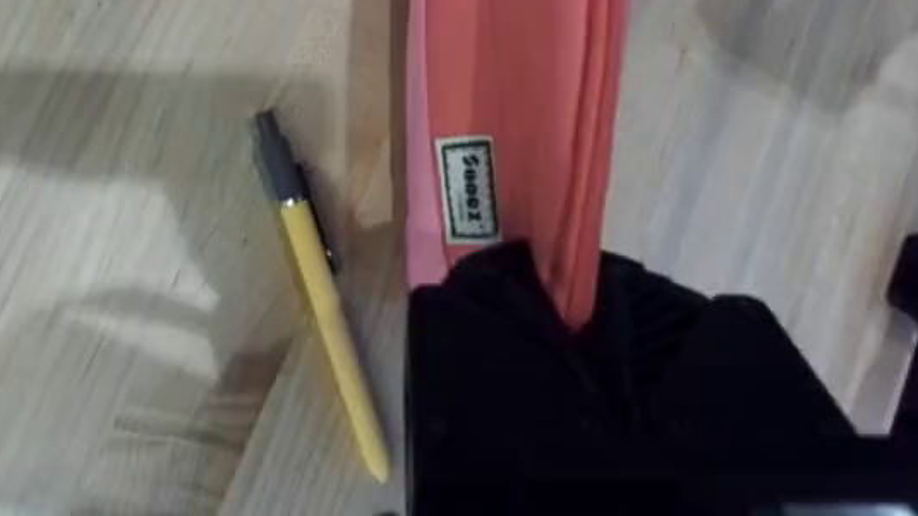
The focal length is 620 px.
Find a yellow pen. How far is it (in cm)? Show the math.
Location: (283, 172)
Edge pixels: (264, 112), (383, 480)
Span in the image = sqrt((383 - 264)^2 + (480 - 112)^2) = 387 px
Actual span ≈ 14.6 cm
Depth = focal length * actual span / span in the image = 620 * 14.6 / 387 = 23.4 cm
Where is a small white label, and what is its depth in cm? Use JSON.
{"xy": [465, 172], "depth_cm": 19.7}
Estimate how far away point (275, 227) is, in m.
0.228
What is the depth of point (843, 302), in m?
0.348
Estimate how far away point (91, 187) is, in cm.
20.5
